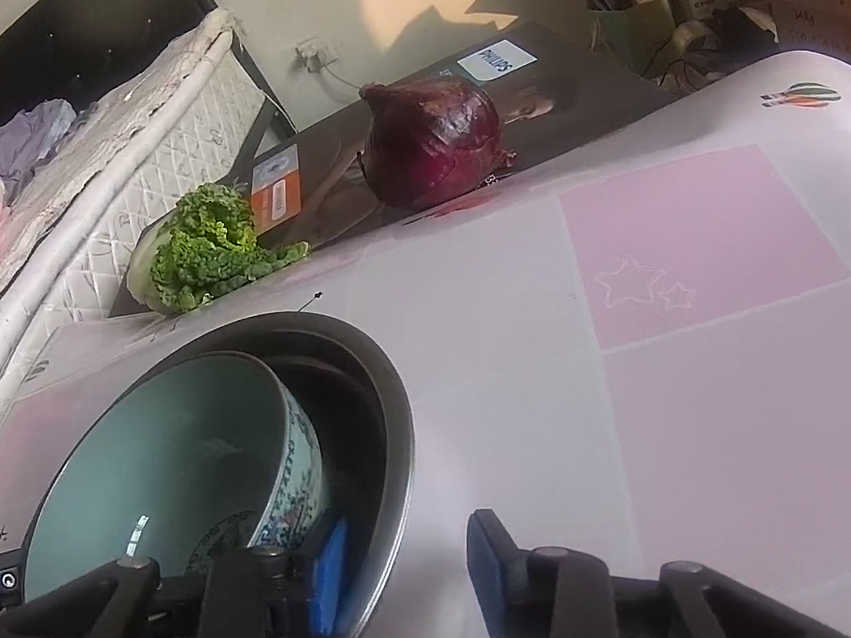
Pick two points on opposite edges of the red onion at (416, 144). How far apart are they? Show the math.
Actual size ≈ 9.1 cm
Opposite edges: (363, 150), (500, 135)
Size in pixels = √((500 - 363)² + (150 - 135)²) = 138 px
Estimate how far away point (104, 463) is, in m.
0.20
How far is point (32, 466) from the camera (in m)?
0.34
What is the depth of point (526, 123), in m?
0.46
